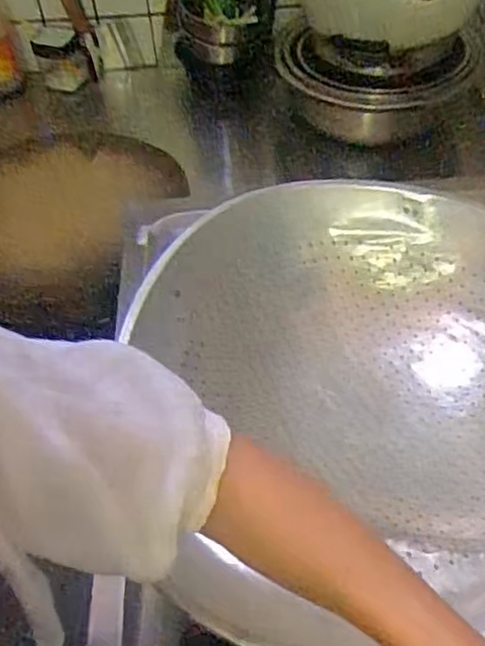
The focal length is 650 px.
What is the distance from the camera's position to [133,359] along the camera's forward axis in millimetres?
359

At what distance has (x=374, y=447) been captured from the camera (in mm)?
692

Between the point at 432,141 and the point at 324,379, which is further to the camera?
the point at 432,141

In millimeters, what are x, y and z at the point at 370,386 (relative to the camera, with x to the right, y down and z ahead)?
(151, 75, 761)

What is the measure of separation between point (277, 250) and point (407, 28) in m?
0.48

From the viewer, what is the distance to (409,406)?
730 millimetres

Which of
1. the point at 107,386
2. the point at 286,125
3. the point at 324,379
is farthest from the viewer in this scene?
the point at 286,125

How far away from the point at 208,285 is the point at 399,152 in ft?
1.82

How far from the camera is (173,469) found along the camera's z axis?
0.33 meters

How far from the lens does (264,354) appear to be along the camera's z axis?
763 millimetres

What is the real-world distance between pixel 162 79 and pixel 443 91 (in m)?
0.57

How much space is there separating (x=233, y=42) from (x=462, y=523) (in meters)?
0.93

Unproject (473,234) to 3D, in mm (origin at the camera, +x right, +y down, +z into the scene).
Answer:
(272, -104, 768)

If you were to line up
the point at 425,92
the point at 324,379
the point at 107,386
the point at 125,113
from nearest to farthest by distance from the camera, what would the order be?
the point at 107,386, the point at 324,379, the point at 425,92, the point at 125,113

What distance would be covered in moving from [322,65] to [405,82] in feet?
0.47

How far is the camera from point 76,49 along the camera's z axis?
1364 mm

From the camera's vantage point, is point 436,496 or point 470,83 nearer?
point 436,496

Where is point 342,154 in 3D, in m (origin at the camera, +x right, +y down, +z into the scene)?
(0.179, -0.302, 1.181)

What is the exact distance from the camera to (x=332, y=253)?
81.9 centimetres

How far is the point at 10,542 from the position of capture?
0.30 metres

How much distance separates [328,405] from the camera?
74.3 cm

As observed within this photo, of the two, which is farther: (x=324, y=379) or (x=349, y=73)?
(x=349, y=73)

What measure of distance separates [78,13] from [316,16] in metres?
0.48
